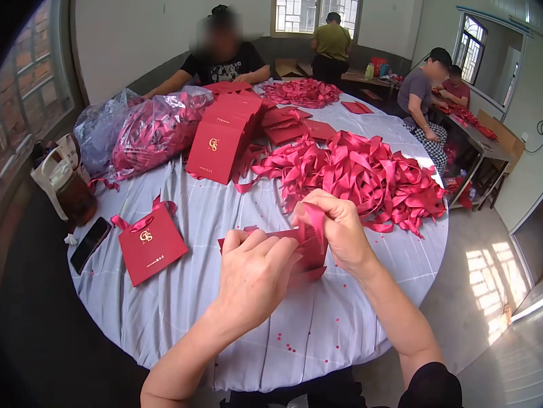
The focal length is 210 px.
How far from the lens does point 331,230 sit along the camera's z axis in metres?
0.22

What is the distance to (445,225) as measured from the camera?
1.324ft

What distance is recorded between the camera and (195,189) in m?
0.50

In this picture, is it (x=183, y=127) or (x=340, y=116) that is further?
(x=340, y=116)

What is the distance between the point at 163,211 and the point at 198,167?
15.8 cm

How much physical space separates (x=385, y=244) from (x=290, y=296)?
223 mm

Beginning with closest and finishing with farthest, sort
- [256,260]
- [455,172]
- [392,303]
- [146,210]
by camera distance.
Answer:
1. [256,260]
2. [392,303]
3. [146,210]
4. [455,172]

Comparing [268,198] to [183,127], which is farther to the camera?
[183,127]

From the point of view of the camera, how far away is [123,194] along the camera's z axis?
1.623 feet

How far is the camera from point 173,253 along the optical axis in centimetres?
36.5

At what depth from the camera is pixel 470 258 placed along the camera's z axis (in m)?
1.11

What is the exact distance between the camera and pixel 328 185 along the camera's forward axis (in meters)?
0.42

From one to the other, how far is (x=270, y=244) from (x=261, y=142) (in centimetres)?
46.8

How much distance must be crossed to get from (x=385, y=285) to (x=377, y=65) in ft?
11.21

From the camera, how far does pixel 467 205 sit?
1248 mm

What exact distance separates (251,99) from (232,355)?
24.59 inches

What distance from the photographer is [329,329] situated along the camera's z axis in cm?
28.1

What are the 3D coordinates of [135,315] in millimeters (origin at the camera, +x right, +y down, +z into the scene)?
(-253, 197, 282)

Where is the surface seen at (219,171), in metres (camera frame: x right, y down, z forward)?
(-0.129, -0.079, 0.506)

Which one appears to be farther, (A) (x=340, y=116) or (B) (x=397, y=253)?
(A) (x=340, y=116)

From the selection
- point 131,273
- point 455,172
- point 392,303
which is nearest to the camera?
point 392,303

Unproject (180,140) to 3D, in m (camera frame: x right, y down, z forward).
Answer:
(-0.269, -0.184, 0.554)

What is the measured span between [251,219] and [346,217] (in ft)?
0.79
